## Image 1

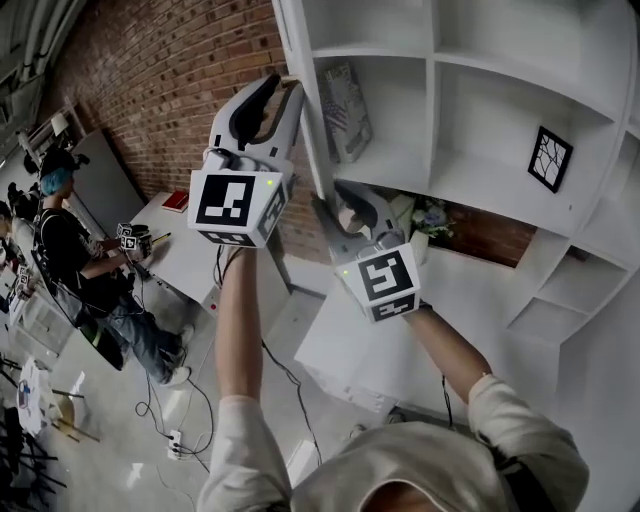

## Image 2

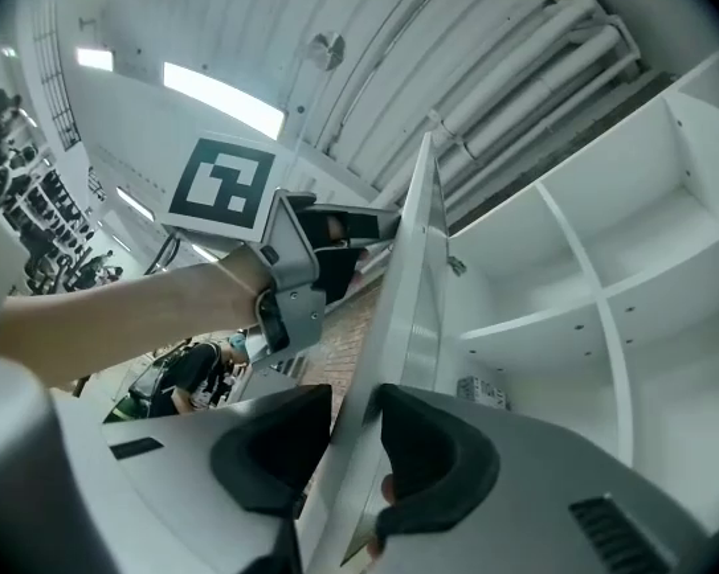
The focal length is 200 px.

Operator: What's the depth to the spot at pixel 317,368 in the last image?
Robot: Roughly 1905 millimetres from the viewpoint.
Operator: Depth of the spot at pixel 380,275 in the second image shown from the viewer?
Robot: Estimated at 1792 millimetres.
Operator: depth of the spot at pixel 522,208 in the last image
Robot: Approximately 379 millimetres.
